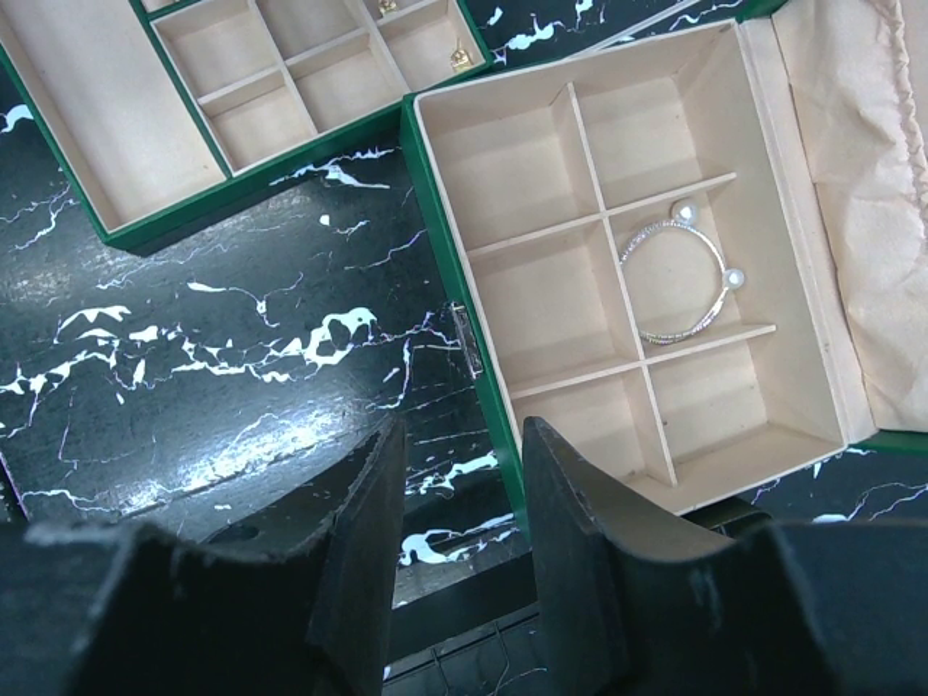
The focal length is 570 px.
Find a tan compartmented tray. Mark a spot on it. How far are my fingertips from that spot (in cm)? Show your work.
Where the fingertips would meet: at (463, 428), depth ~ 14.9 cm
Tan compartmented tray: at (558, 158), depth ~ 31.9 cm
Ahead = object depth - fingertip depth = 31.9 - 14.9 = 17.0 cm
Right of the fingertips ~ 5.2 cm
Down from the fingertips ~ -12.9 cm
Straight-line distance = sqrt(ahead**2 + right**2 + down**2) = sqrt(17.0**2 + 5.2**2 + (-12.9)**2) = 22.0 cm
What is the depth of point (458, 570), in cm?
32.2
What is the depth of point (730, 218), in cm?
31.8
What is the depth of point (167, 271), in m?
0.296
